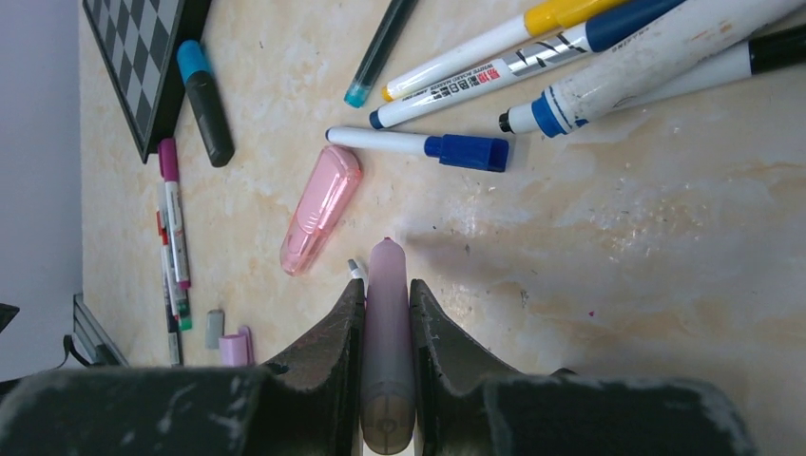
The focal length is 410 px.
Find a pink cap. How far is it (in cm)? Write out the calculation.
Position in the image: (236, 342)
Opposite edges: (219, 348), (251, 345)
Size in pixels = √((251 - 219)² + (348 - 345)²) = 32 px
True size ≈ 2.3 cm
Distance from the camera = focal length · true size / size in pixels = 410 · 2.3 / 32 = 29.5 cm
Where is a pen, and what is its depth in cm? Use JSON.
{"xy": [614, 24], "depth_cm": 12.1}
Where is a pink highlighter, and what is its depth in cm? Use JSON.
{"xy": [334, 180], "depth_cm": 20.7}
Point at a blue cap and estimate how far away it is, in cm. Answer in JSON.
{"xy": [191, 59], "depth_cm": 31.9}
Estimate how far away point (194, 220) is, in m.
0.364
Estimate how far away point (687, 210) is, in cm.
11.9
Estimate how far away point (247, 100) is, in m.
0.290
